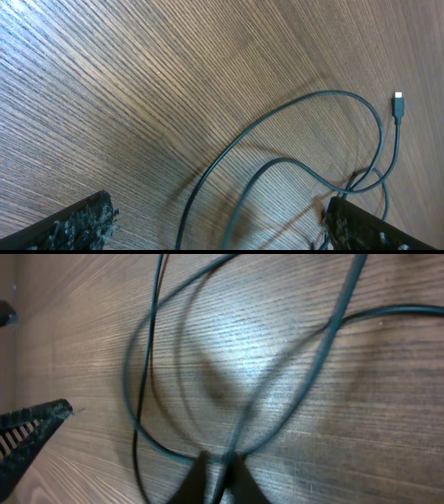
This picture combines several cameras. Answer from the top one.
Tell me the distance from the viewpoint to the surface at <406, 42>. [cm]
27.3 centimeters

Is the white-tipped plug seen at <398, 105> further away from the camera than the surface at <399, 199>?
No

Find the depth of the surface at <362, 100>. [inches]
9.7 inches

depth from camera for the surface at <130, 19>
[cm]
12.4 centimeters

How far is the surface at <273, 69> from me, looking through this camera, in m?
0.180 meters

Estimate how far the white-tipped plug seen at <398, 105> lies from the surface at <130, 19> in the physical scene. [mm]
317 millimeters

